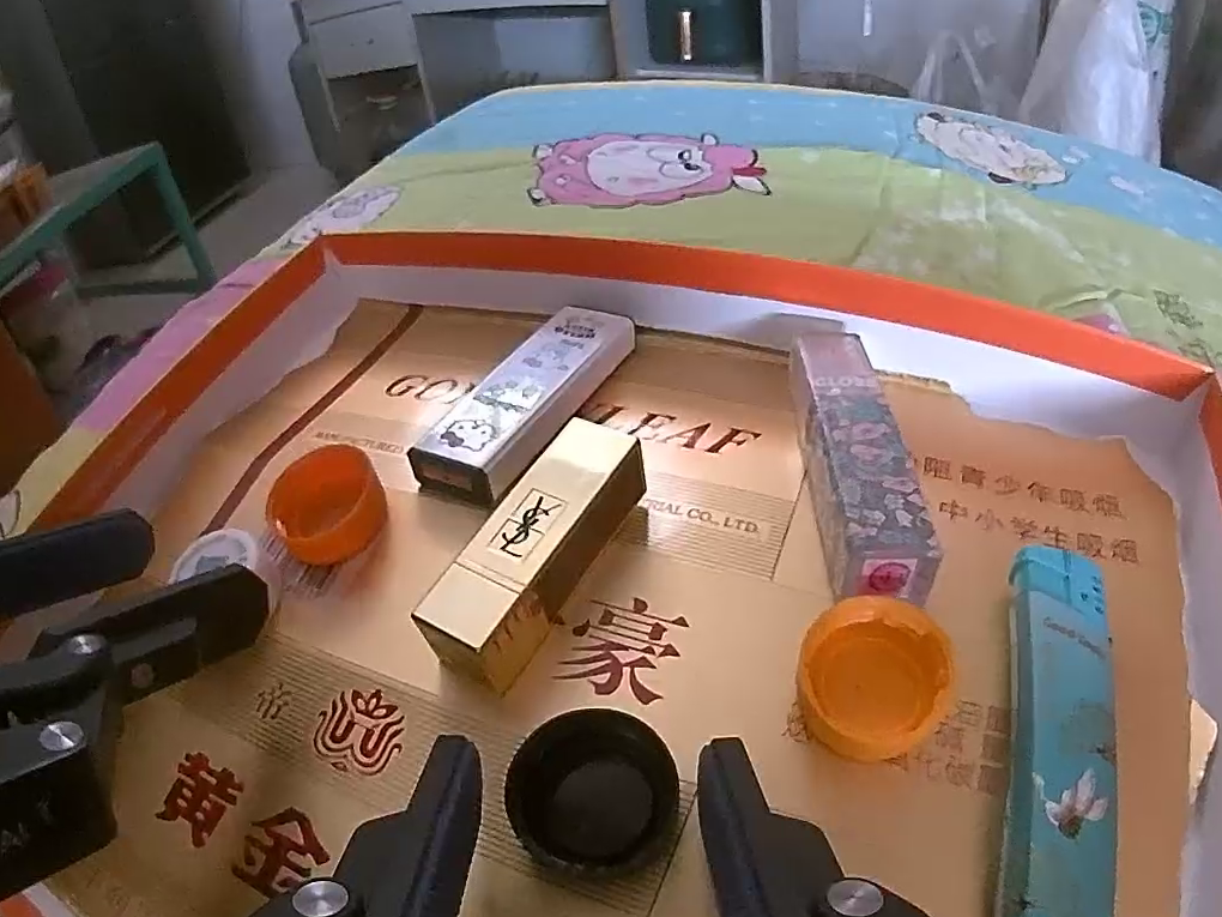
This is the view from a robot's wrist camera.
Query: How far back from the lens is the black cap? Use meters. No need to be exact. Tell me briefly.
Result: Roughly 0.13 meters.
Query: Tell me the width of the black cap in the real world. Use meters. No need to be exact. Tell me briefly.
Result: My estimate is 0.03 meters.
